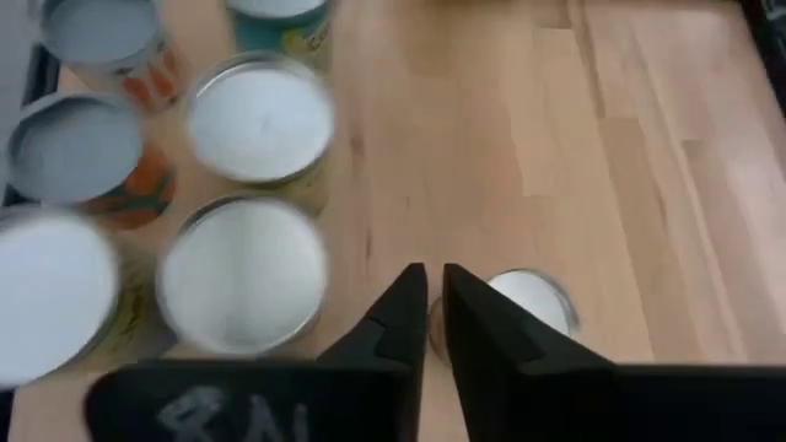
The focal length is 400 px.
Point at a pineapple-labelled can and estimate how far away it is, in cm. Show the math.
Pixel: (80, 314)
Endpoints: (87, 219), (87, 370)
Apparent span = 370 - 219 = 151 px
Real span ≈ 6.2 cm
Depth = focal length · real span / apparent span = 400 · 6.2 / 151 = 16.4 cm
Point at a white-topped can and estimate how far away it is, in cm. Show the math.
Pixel: (260, 118)
Endpoints: (192, 91), (328, 147)
Apparent span = √((328 - 192)² + (147 - 91)²) = 147 px
Real span ≈ 6.7 cm
Depth = focal length · real span / apparent span = 400 · 6.7 / 147 = 18.2 cm
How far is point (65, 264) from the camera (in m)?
0.161
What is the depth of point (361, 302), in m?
0.310
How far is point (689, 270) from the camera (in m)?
0.373
